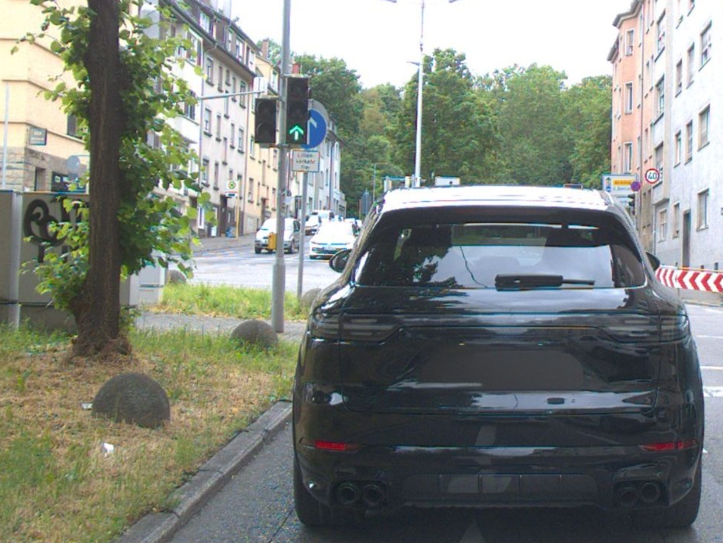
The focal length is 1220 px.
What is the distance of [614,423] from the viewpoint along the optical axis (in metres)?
5.17

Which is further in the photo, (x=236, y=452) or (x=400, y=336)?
(x=236, y=452)

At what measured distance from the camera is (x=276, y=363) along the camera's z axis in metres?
11.3

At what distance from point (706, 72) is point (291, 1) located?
92.0 ft

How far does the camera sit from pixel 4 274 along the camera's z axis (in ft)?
42.3

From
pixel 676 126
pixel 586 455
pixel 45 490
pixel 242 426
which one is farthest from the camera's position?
pixel 676 126

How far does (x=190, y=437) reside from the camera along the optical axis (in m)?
7.52

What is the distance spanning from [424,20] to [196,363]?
37589mm

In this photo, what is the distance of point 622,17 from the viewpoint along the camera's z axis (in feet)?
209

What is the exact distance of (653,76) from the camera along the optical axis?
2212 inches

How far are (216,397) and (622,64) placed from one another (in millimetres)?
57525

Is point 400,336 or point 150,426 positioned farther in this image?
point 150,426

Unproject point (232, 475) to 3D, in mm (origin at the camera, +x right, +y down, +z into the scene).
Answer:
(-713, 1085, 7060)

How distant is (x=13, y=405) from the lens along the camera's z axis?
8418 mm

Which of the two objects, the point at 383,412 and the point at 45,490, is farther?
the point at 45,490

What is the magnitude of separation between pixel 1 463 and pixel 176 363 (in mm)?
4054

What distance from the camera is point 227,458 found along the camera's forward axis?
7.46 m

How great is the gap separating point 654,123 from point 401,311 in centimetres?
4954

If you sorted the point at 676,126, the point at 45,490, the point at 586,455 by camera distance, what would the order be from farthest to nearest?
1. the point at 676,126
2. the point at 45,490
3. the point at 586,455

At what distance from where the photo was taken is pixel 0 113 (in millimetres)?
48051

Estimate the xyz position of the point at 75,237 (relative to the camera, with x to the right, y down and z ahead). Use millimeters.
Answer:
(-2352, -274, 10493)

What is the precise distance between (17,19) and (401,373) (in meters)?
45.7

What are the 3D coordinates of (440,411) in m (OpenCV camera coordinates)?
(0.34, 0.57, 5.27)
